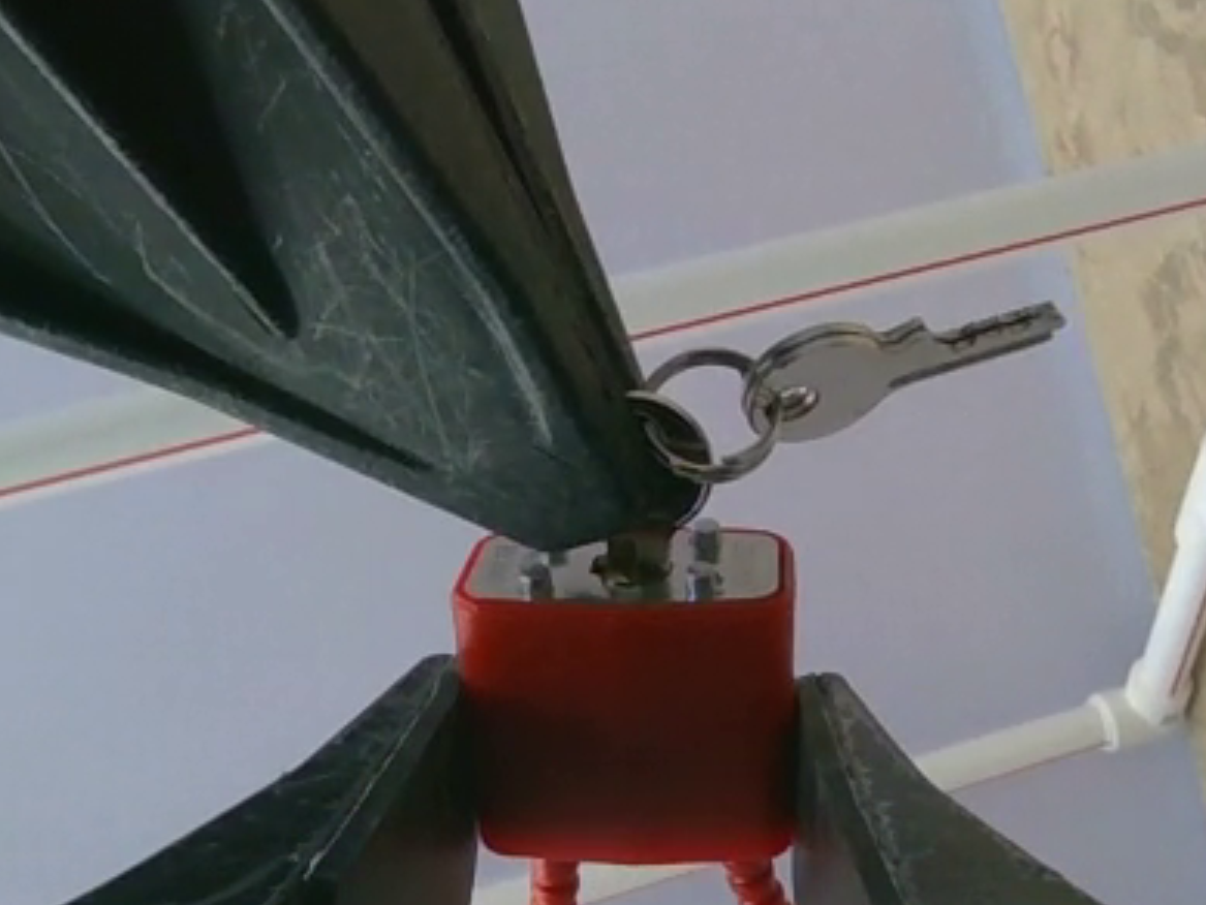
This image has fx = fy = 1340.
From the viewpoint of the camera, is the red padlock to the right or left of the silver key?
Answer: left
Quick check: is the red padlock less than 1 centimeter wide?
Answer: no
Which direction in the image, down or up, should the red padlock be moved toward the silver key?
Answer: up
